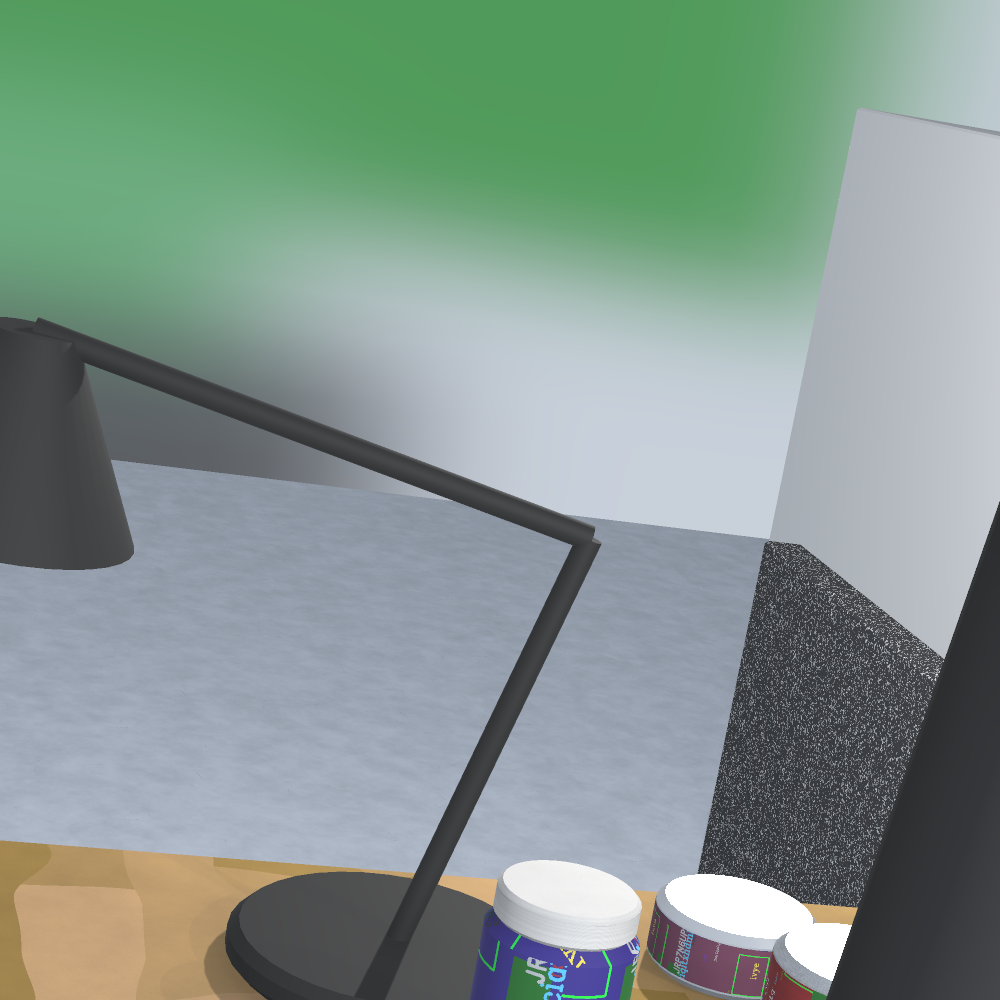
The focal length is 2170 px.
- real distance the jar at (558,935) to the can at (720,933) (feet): 0.7
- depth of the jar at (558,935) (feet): 2.9
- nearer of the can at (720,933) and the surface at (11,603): can at (720,933)
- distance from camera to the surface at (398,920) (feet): 3.4
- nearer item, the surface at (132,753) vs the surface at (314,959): surface at (314,959)
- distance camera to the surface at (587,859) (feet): 10.9
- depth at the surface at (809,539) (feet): 10.9
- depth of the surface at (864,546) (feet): 10.2
